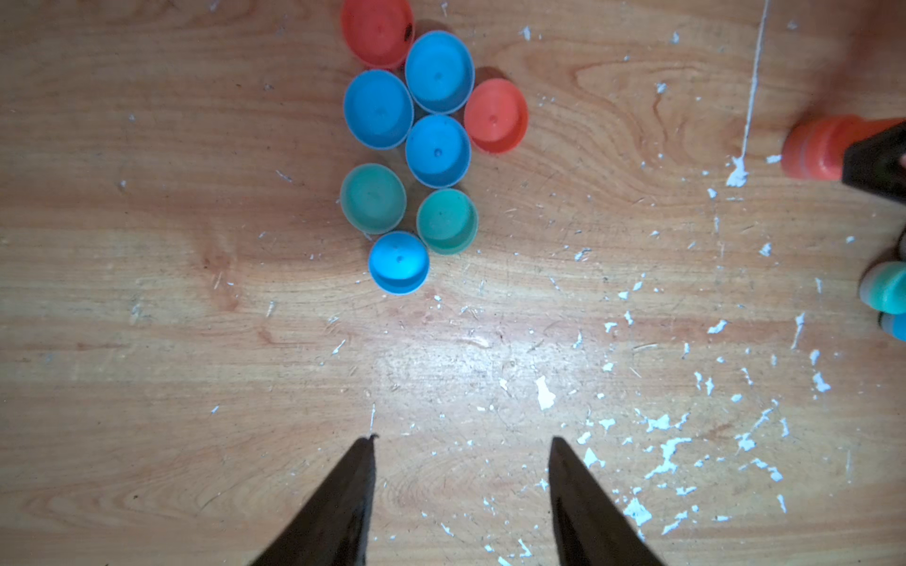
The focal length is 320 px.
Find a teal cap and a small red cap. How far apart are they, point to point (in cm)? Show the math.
Teal cap: pixel (448, 213), depth ≈ 13.8 cm
Small red cap: pixel (495, 119), depth ≈ 13.3 cm
Difference across the image ≈ 4.1 cm
Depth difference = 13.8 - 13.3 = 0.5 cm
Distance = √(difference across the image² + depth difference²) = √(4.1² + 0.5²) = 4.1 cm
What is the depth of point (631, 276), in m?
0.162
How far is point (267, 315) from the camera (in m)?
0.145
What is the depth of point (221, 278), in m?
0.139
